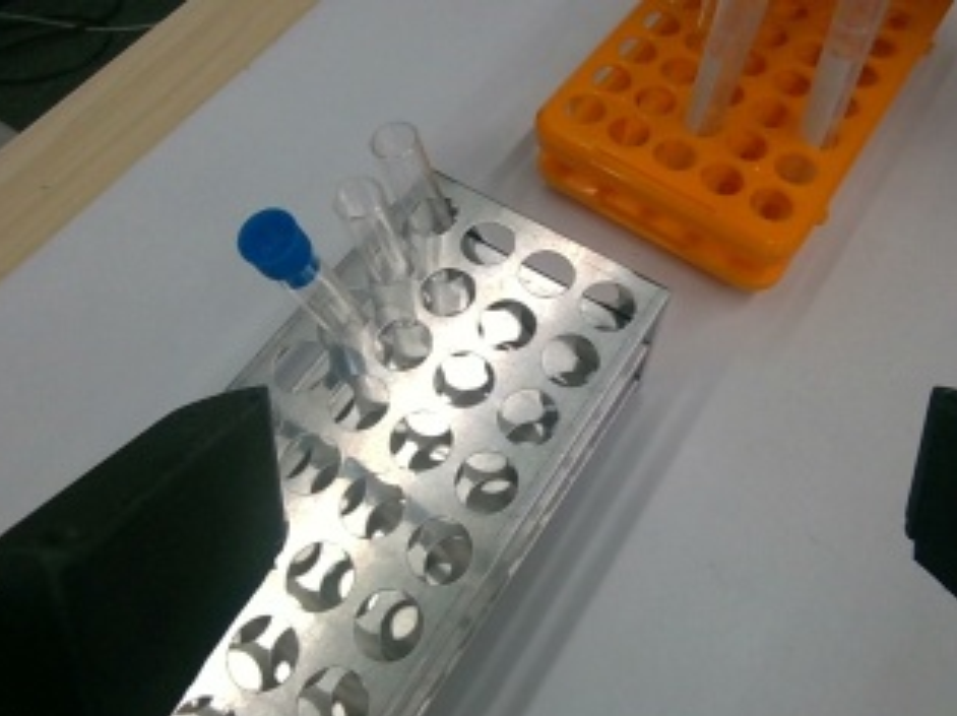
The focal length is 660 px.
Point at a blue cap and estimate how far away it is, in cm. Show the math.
Location: (275, 248)
Endpoints: (250, 218), (311, 278)
Size in the image = sqrt((311 - 250)^2 + (278 - 218)^2) = 86 px
Actual size ≈ 2.2 cm
Distance from the camera = focal length * actual size / size in the image = 660 * 2.2 / 86 = 16.9 cm
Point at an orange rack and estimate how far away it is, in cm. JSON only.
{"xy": [723, 193], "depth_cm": 28.3}
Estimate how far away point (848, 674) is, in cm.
23.6
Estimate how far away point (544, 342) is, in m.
0.209
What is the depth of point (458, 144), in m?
0.342
